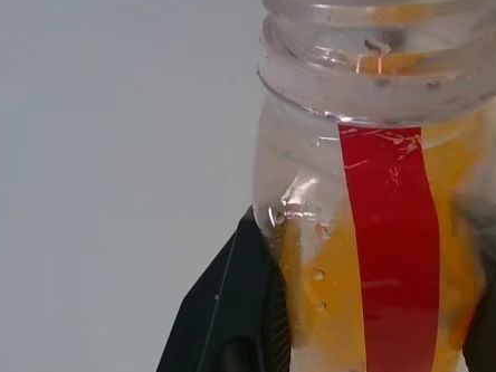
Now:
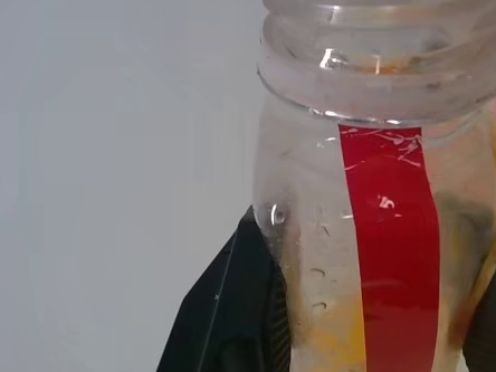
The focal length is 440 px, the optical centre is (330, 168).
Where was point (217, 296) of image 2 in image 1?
on the gripper
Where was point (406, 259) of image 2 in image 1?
on the gripper
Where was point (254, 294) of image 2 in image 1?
on the gripper
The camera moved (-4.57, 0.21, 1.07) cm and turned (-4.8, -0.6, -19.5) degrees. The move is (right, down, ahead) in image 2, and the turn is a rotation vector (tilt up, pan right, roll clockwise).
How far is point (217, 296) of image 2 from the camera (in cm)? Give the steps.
Match in image 1: it moves with the camera, so can't triangulate
Depth by eye ≈ 6.6 cm
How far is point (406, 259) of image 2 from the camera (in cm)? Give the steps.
Match in image 1: it moves with the camera, so can't triangulate
Depth by eye ≈ 6.3 cm
